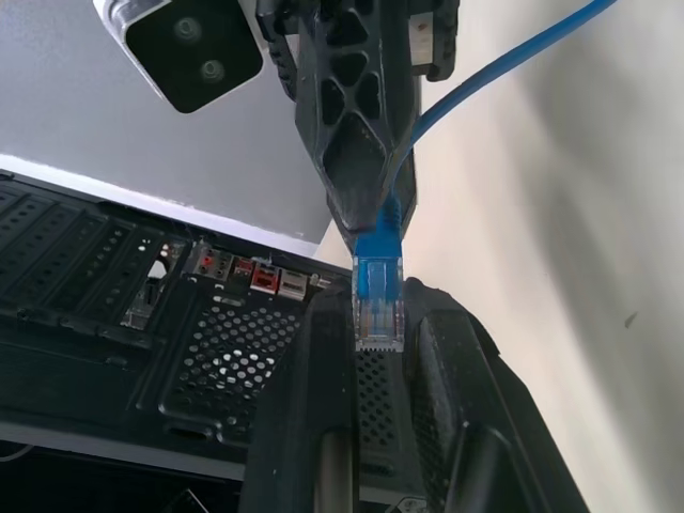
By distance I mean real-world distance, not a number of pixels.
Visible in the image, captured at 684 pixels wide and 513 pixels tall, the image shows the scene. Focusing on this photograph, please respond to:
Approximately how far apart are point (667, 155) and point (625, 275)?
46 millimetres

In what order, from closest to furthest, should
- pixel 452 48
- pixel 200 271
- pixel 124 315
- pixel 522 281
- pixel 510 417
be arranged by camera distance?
pixel 510 417 → pixel 452 48 → pixel 522 281 → pixel 124 315 → pixel 200 271

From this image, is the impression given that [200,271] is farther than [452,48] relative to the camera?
Yes

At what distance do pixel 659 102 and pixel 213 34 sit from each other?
0.169m

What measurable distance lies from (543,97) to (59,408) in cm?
30.3

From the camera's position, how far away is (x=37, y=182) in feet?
1.100

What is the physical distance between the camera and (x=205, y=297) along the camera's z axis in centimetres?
28.8

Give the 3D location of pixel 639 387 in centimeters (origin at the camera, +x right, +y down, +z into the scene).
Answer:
(9.9, 4.3, 13.8)

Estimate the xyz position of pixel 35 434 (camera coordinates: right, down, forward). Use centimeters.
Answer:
(-14.4, 8.2, 19.6)

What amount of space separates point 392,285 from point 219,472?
177 mm

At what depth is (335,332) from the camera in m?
0.073

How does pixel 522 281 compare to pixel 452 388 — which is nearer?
pixel 452 388

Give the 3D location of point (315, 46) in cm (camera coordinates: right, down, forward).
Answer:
(-0.6, -4.5, 8.8)

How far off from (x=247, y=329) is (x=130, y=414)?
0.086 meters

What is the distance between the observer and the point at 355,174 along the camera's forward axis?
84 millimetres

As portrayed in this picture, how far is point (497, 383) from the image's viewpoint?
0.211 ft

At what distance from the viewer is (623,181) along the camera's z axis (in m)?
0.168

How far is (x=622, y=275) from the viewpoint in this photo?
15.7cm

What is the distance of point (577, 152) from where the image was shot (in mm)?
199

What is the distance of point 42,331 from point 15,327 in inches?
0.53

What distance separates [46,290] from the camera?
9.98 inches

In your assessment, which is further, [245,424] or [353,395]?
[245,424]

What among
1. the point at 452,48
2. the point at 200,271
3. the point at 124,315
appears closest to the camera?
the point at 452,48
